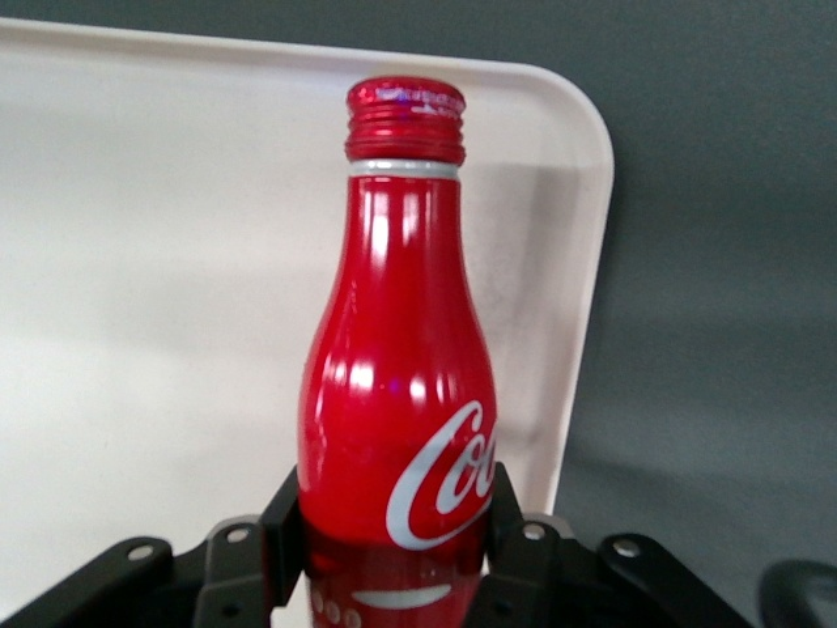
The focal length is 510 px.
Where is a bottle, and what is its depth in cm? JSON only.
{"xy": [399, 381], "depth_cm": 10.4}
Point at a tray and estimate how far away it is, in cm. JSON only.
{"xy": [156, 261], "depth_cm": 21.1}
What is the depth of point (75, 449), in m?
0.224
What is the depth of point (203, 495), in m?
0.217
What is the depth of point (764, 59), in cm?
17.3
